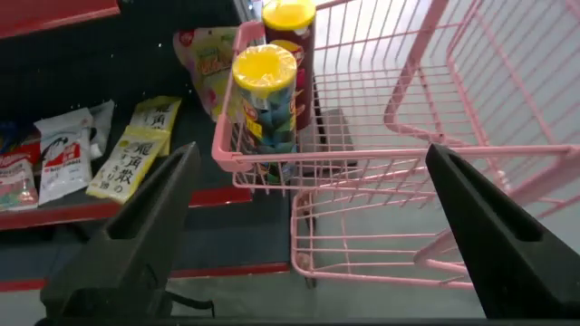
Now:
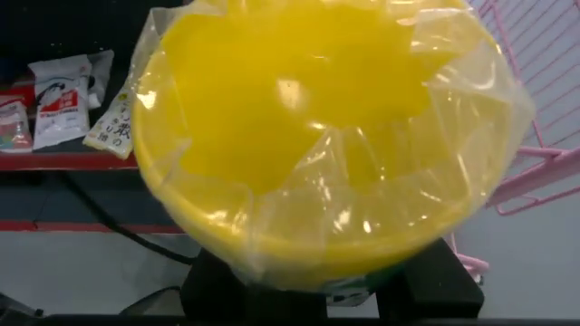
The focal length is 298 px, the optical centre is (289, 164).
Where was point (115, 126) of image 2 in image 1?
[116, 173]
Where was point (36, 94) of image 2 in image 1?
[41, 150]
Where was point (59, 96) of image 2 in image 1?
[62, 150]
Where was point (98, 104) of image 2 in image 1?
[100, 154]
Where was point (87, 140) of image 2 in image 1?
[90, 190]
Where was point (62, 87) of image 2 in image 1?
[65, 141]
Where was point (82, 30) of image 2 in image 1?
[83, 85]
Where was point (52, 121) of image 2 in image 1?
[56, 175]
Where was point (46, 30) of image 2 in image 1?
[50, 89]
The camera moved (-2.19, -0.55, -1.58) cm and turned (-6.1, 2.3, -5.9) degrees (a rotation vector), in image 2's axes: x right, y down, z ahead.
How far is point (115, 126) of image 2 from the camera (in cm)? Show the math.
Match in image 1: (116, 173)
Lens distortion: small
With the camera's turn undone = (116, 173) rotated by (6.1, -2.3, 5.9) degrees = (100, 122)
Parallax in x = 100 − 115 = -15 px
Pixels from centre = 100 − 289 = -189 px
Depth = (focal length × move right − pixels from centre × move ahead) ÷ parallax = (298 × (-2.19) − (-189) × (-1.58)) ÷ (-15) = (-652.62 − 298.62) ÷ (-15) = -951.24 ÷ (-15) = 63.4 cm
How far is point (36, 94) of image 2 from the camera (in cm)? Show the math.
Match in image 1: (41, 150)
Lens distortion: small
With the camera's turn undone = (41, 150) rotated by (6.1, -2.3, 5.9) degrees = (20, 89)
Parallax in x = 20 − 36 = -16 px
Pixels from centre = 20 − 289 = -269 px
Depth = (focal length × move right − pixels from centre × move ahead) ÷ parallax = (298 × (-2.19) − (-269) × (-1.58)) ÷ (-16) = (-652.62 − 425.02) ÷ (-16) = -1077.64 ÷ (-16) = 67.4 cm
